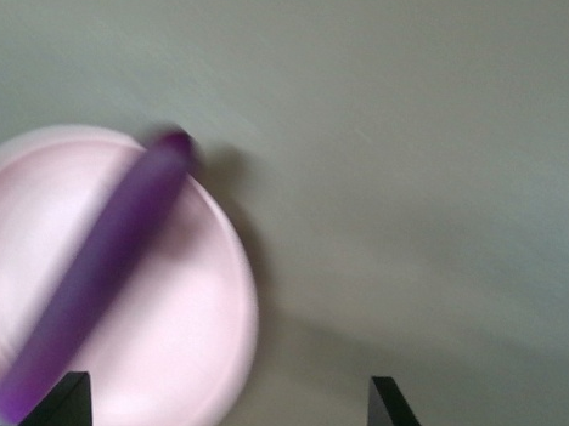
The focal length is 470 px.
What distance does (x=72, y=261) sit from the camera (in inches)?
9.08

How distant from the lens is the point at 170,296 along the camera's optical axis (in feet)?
0.89

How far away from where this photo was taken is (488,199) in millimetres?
257

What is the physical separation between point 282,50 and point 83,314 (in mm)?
179

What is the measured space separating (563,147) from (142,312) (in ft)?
0.81

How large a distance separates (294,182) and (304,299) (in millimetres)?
67

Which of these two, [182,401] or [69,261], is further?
[182,401]

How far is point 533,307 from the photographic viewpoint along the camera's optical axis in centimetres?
25.8

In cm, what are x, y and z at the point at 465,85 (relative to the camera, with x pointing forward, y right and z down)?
(25.6, 9.6, -6.8)

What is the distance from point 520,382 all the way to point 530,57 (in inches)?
6.87

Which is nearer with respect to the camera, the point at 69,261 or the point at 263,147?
the point at 69,261

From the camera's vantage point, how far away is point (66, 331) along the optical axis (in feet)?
0.77

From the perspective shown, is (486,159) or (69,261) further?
(486,159)

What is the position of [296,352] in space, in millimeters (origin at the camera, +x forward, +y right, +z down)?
(275, 7, 82)

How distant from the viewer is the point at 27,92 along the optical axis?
287mm

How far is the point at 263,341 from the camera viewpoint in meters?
0.28

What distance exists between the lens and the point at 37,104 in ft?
0.94

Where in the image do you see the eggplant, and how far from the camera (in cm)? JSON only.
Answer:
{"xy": [94, 274], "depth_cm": 22.8}
